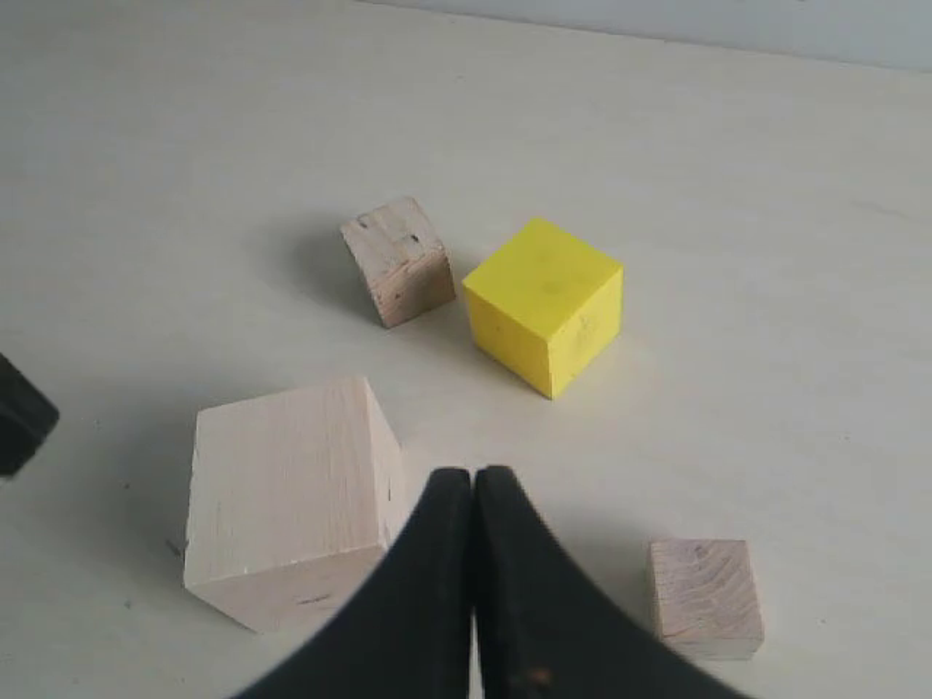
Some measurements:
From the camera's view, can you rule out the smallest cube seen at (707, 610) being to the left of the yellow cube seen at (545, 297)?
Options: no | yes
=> yes
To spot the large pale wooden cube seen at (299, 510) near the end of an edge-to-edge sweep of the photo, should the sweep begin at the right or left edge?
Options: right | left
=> right
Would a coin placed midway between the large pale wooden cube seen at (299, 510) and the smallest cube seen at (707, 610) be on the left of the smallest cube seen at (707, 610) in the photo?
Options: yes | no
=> yes
